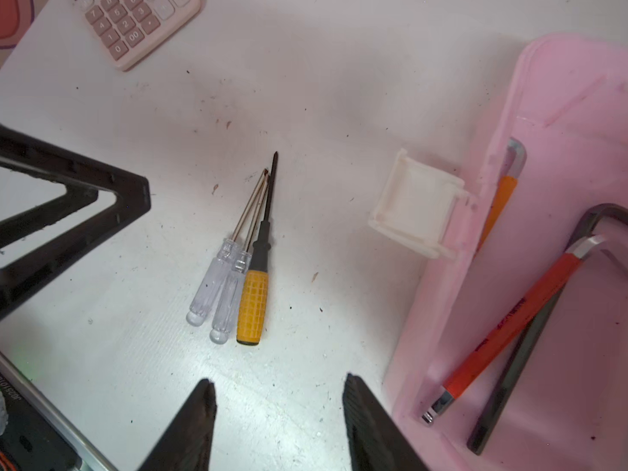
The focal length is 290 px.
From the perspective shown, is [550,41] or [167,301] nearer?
[550,41]

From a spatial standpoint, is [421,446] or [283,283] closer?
[421,446]

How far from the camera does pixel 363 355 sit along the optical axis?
0.784 ft

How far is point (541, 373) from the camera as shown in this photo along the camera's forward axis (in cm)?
23.6

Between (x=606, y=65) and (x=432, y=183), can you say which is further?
(x=606, y=65)

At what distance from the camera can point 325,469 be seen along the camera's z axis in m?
0.226

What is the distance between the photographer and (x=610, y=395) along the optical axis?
9.21 inches

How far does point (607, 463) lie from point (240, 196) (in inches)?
12.60

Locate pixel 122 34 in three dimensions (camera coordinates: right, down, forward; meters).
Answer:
(-0.208, -0.205, 0.282)

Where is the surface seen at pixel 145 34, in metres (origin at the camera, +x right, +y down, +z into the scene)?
(-0.182, -0.204, 0.285)

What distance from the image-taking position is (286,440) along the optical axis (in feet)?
0.753

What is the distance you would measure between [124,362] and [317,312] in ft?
0.586

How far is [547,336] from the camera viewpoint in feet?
0.789

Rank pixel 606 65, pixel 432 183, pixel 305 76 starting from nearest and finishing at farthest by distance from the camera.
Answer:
1. pixel 432 183
2. pixel 606 65
3. pixel 305 76

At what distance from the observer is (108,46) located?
0.279 meters

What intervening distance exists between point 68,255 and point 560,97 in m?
0.327

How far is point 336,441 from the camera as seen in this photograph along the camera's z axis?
22.9cm

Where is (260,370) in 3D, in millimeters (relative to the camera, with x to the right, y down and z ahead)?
(-46, 105, 238)

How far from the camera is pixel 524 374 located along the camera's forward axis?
23.6 cm

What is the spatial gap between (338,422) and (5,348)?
31.9 centimetres

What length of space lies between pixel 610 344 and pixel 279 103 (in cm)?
31.5

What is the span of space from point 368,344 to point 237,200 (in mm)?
163

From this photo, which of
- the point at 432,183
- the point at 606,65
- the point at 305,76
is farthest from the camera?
the point at 305,76
